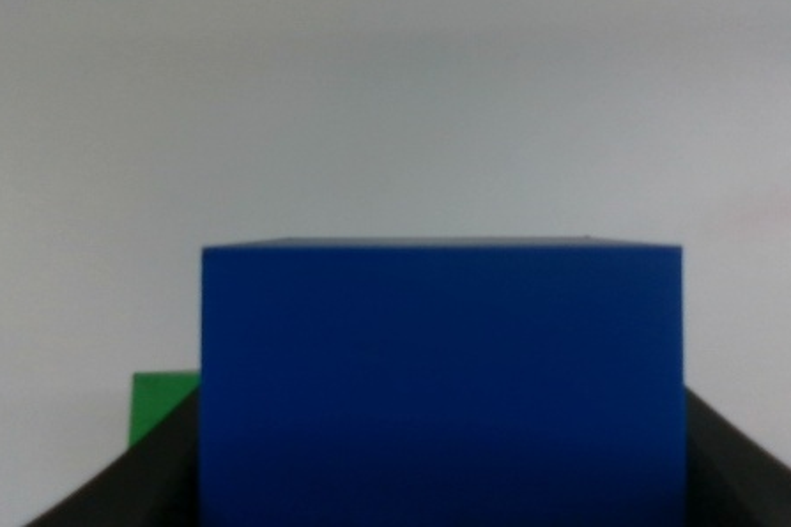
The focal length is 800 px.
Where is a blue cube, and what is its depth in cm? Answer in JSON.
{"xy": [439, 388], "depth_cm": 8.5}
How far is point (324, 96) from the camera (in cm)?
34.5
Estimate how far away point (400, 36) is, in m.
0.349
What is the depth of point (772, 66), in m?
0.330
